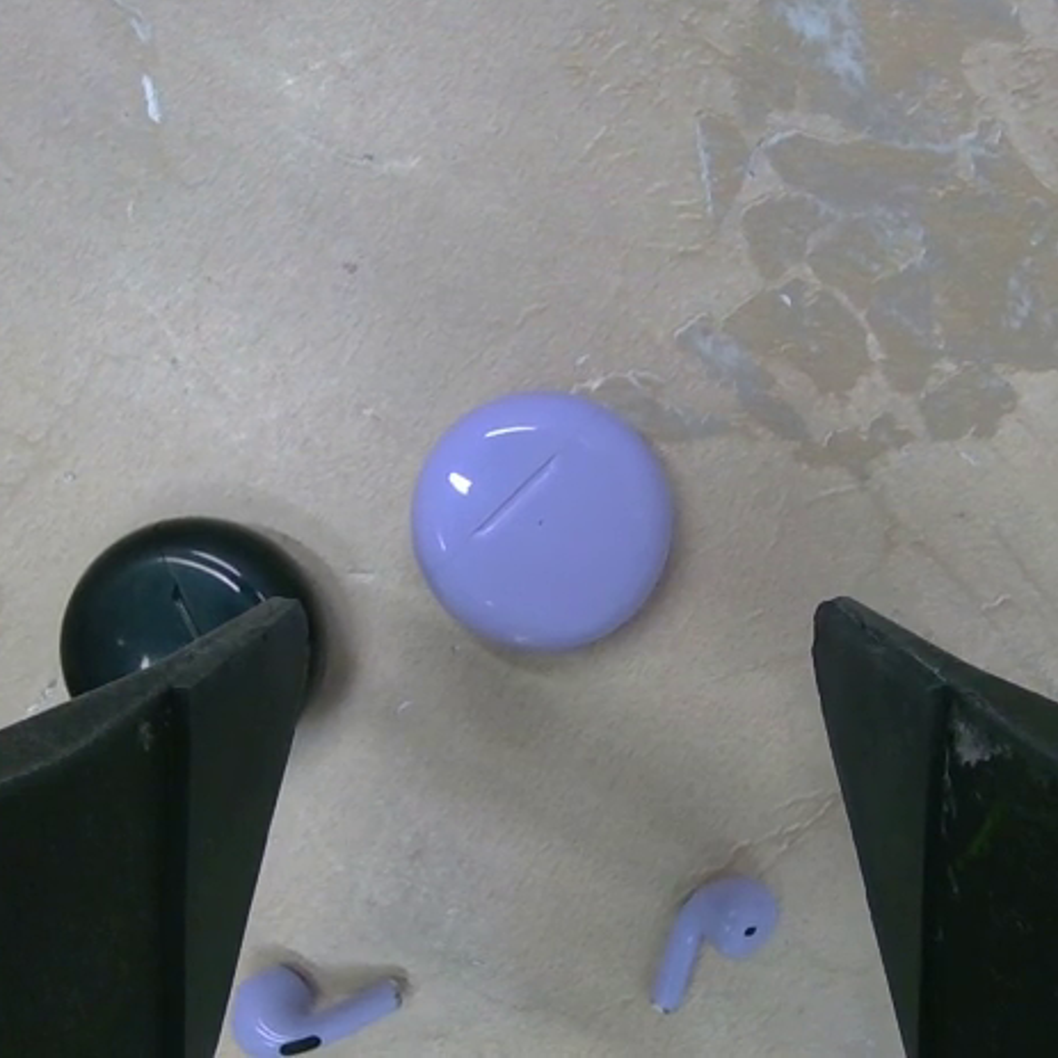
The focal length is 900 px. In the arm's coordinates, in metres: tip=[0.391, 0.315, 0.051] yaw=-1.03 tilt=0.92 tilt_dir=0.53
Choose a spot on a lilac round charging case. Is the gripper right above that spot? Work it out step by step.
Lilac round charging case: at (542, 499)
Where the gripper would land: (559, 609)
Offset right in the picture ≈ -0.003 m
Offset up in the picture ≈ 0.020 m
Picture right, in the arm's axes = (cos(yaw), sin(yaw)) = (cos(-1.03), sin(-1.03)) = (0.515, -0.857)
Picture up, in the arm's axes = (-sin(yaw), cos(yaw)) = (0.857, 0.515)
Move = offset right × picture right + offset up × picture up = -0.003 × (0.515, -0.857) + 0.020 × (0.857, 0.515) = (0.016, 0.013) m
New position = tip + move = (0.391, 0.315) + (0.016, 0.013) = (0.407, 0.328) m
Distance to move = √(0.016² + 0.013²) = 0.021 m
Lined up (within 0.02 m)? 0.021 ≥ 0.02, so no
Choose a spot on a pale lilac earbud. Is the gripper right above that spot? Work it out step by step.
Pale lilac earbud: at (730, 910)
Where the gripper would land: (559, 609)
Offset right in the picture ≈ 0.033 m
Offset up in the picture ≈ -0.061 m
Picture right, in the arm's axes = (cos(yaw), sin(yaw)) = (cos(-1.03), sin(-1.03)) = (0.515, -0.857)
Picture up, in the arm's axes = (-sin(yaw), cos(yaw)) = (0.857, 0.515)
Move = offset right × picture right + offset up × picture up = 0.033 × (0.515, -0.857) + (-0.061) × (0.857, 0.515) = (-0.035, -0.060) m
New position = tip + move = (0.391, 0.315) + (-0.035, -0.060) = (0.356, 0.255) m
Distance to move = √((-0.035)² + (-0.060)²) = 0.069 m
Lined up (within 0.02 m)? 0.069 ≥ 0.02, so no
